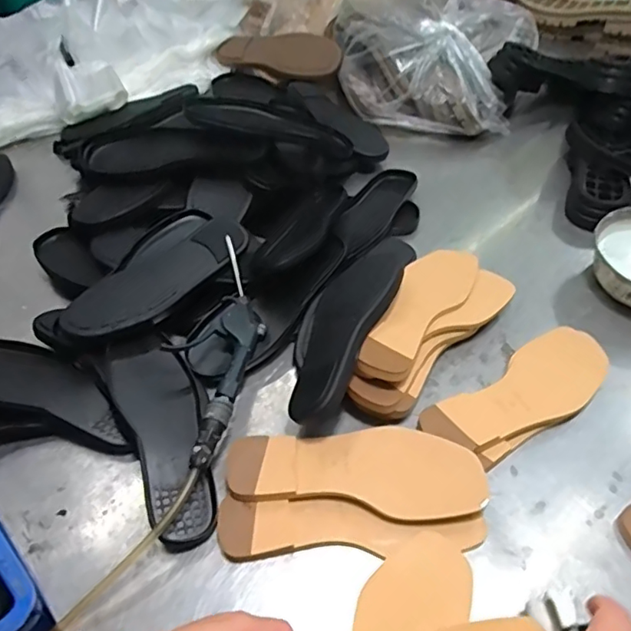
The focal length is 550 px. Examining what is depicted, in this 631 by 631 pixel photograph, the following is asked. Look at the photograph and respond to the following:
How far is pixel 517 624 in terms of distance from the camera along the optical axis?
431 mm

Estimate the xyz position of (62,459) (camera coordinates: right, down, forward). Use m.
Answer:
(-0.263, 0.150, 0.576)

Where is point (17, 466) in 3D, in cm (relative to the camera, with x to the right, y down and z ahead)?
(-31.3, 15.8, 58.3)

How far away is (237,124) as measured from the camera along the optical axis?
76.2 centimetres

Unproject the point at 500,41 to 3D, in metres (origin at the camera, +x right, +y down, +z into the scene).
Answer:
(0.326, -0.485, 0.981)

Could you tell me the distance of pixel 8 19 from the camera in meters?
1.354

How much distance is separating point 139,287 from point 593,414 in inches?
20.49

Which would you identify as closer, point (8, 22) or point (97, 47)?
point (97, 47)

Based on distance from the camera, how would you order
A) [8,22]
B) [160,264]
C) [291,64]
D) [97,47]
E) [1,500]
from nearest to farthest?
[1,500] < [160,264] < [291,64] < [97,47] < [8,22]

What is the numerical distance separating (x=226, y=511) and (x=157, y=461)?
85 millimetres

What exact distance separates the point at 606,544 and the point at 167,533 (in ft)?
1.316

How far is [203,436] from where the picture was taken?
0.533m

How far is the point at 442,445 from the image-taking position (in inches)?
21.05

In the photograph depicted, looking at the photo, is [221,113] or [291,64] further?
[291,64]

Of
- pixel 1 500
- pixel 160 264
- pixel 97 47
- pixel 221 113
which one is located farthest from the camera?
pixel 97 47

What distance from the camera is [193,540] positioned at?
0.514m

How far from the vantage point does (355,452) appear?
1.761 ft

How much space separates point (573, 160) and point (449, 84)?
0.225 metres

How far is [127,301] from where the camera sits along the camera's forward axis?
2.040ft

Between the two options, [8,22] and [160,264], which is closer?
[160,264]

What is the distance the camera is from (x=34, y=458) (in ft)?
1.919

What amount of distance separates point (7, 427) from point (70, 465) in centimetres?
7.8

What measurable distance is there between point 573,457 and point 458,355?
159mm
